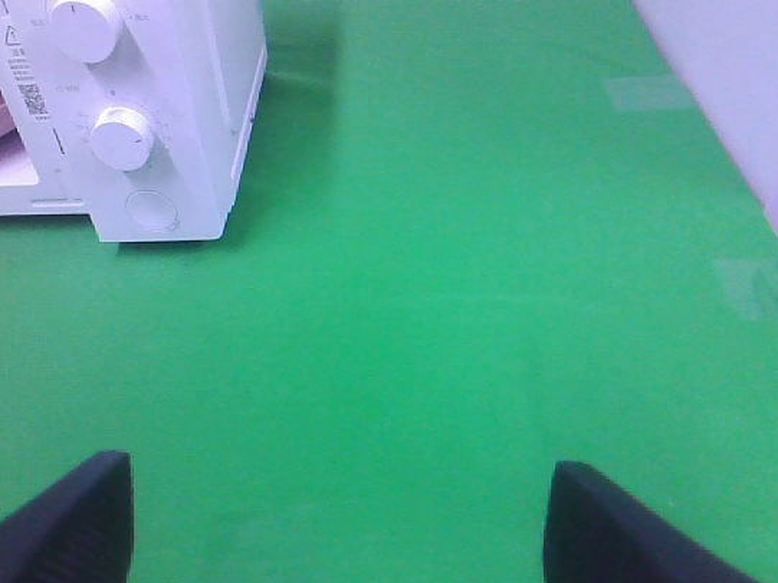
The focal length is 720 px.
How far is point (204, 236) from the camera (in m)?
0.527
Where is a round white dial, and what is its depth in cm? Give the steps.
Location: (88, 28)
Edge pixels: (52, 31), (121, 31)
Span in pixels = 121 - 52 = 69 px
Real span ≈ 3.7 cm
Distance from the camera = focal length · real span / span in pixels = 720 · 3.7 / 69 = 38.6 cm
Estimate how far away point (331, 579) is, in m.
0.371
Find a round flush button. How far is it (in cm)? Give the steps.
Location: (151, 209)
Edge pixels: (127, 210), (176, 210)
Span in pixels = 176 - 127 = 49 px
Real span ≈ 3.4 cm
Distance from the camera = focal length · real span / span in pixels = 720 · 3.4 / 49 = 50.0 cm
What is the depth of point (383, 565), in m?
0.373
